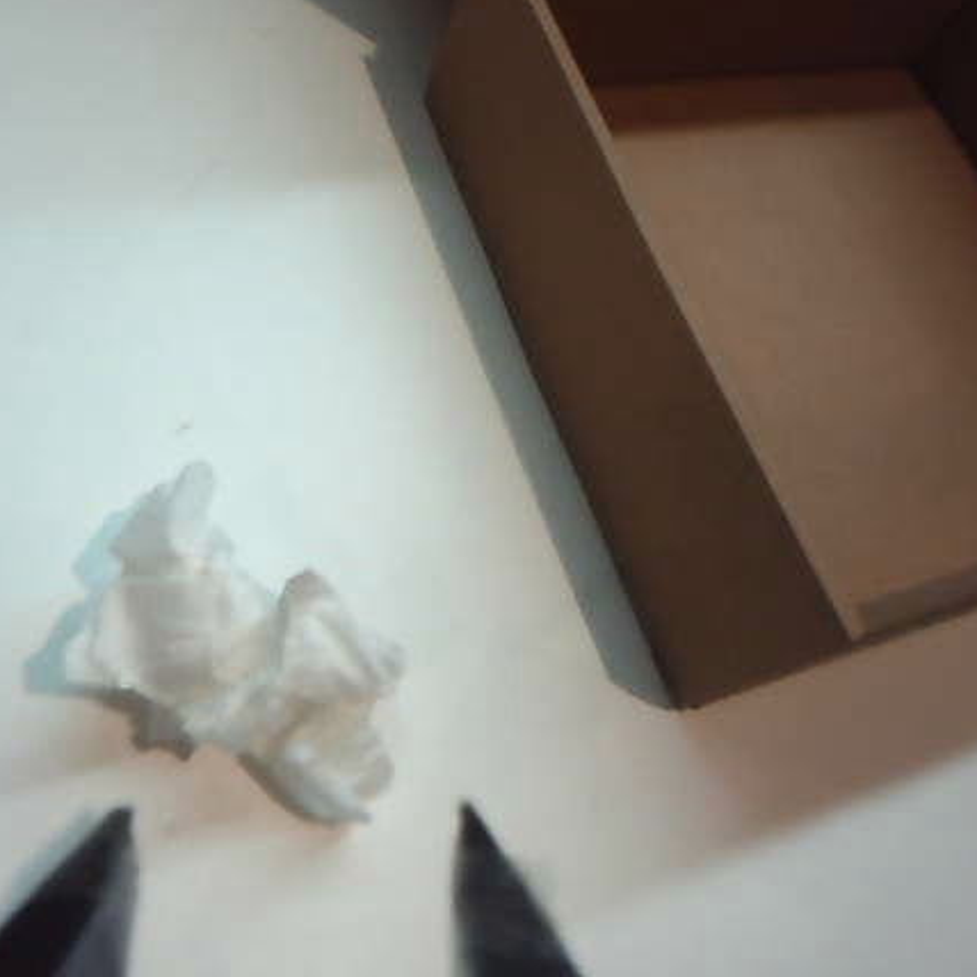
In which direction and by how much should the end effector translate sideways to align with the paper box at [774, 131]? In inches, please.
That's 5.1 in to the right.
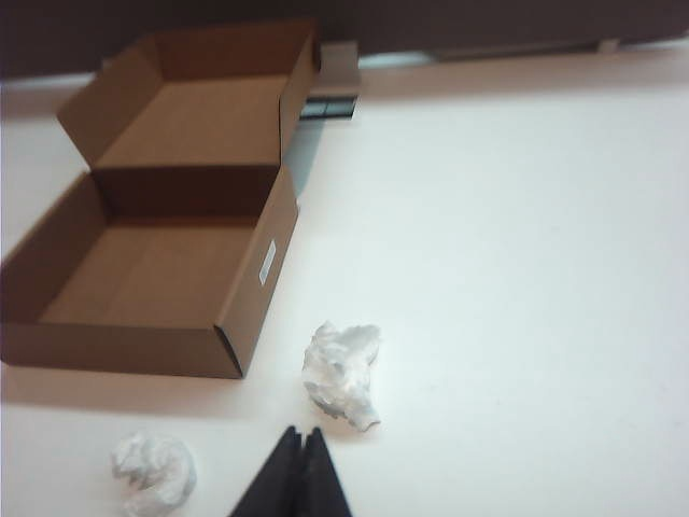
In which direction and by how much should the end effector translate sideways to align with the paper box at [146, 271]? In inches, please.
That's 7.2 in to the left.
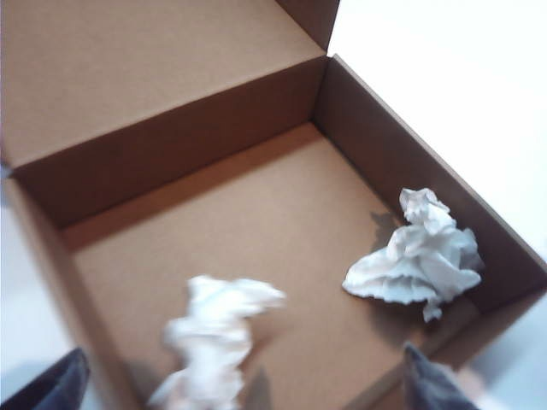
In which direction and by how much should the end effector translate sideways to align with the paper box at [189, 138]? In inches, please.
That's 1.9 in to the left.
